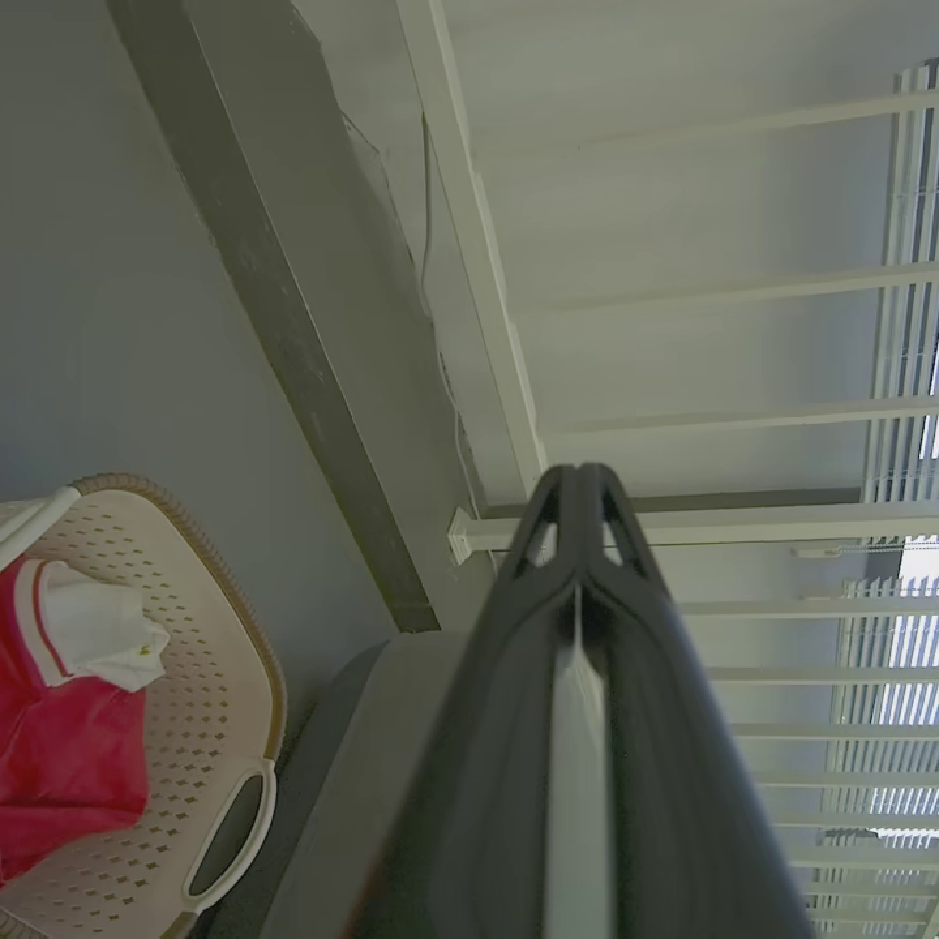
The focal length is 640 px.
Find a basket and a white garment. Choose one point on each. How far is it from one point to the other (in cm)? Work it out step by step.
Basket: pixel (112, 891), depth ≈ 40.4 cm
White garment: pixel (94, 637), depth ≈ 40.5 cm
Difference across the image ≈ 17.1 cm
Depth difference = 40.5 − 40.4 = 0.1 cm
Straight-line distance = √(difference across the image² + depth difference²) = √(17.1² + 0.1²) = 17.1 cm
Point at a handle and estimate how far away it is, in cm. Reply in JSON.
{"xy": [262, 771], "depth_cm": 48.8}
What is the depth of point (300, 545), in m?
0.777
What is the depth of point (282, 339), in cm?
72.4
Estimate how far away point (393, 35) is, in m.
0.754
